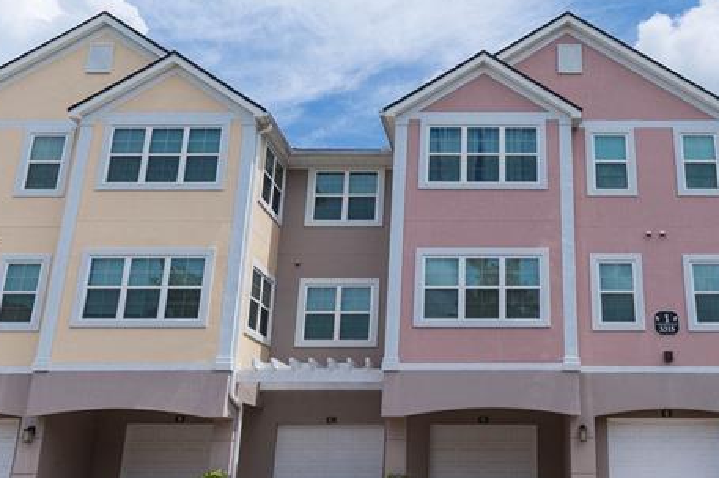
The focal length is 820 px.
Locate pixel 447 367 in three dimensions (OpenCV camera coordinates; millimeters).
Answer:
(2092, 2956, 19158)

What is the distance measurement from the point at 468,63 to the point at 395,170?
11.3 ft

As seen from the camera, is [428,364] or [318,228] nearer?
[428,364]

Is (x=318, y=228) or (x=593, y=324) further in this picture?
(x=318, y=228)

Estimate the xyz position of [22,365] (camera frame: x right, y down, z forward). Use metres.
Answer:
(-7.84, 2.94, 20.29)

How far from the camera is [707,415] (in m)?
19.1

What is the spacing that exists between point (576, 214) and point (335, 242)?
21.5 feet

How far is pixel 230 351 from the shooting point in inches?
762

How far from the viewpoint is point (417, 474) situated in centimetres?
2017

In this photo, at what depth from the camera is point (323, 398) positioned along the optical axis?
2105 centimetres

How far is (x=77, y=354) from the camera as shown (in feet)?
65.2

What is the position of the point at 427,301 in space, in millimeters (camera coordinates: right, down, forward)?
(1671, 1473, 19779)

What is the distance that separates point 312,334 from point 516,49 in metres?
9.47

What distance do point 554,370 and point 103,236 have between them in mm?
11292

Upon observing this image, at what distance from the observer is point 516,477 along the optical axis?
67.3ft

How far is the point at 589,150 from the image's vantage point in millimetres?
20750

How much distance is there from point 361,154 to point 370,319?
15.0 ft

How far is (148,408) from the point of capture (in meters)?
19.3

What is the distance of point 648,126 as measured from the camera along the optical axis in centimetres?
2084

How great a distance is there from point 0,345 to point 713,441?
17.0m
